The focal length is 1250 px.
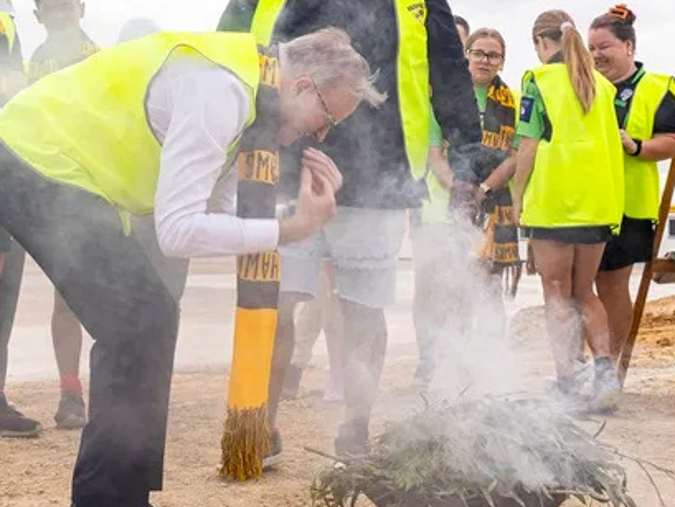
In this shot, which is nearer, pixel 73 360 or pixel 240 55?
pixel 240 55

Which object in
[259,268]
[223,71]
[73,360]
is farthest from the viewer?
[73,360]

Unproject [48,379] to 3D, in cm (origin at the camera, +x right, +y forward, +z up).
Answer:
(-188, 807, -82)

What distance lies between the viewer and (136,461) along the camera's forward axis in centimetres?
368

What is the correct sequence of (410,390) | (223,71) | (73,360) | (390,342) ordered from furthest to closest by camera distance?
1. (390,342)
2. (410,390)
3. (73,360)
4. (223,71)

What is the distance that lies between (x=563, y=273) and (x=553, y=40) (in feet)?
4.41

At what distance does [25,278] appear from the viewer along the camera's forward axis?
17.3 m

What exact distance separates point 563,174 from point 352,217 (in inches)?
76.7

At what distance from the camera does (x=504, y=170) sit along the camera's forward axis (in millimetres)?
7377

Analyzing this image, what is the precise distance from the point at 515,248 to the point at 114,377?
4.55m

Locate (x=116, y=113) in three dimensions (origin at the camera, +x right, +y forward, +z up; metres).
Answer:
(-0.65, 3.64, 0.41)

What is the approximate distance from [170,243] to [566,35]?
379cm

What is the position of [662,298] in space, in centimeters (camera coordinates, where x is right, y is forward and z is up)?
(393, 1539, -54)

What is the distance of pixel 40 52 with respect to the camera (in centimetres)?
646

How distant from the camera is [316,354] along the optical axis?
9809 millimetres

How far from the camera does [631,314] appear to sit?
24.0 ft

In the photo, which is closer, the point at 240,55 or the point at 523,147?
the point at 240,55

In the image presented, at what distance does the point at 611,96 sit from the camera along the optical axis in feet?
22.7

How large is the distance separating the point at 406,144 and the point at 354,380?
3.21 feet

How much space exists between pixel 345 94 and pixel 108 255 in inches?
33.5

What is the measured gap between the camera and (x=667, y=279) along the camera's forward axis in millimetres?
7767

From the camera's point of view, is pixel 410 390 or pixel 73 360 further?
pixel 410 390

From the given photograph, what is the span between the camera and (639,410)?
7.01 metres
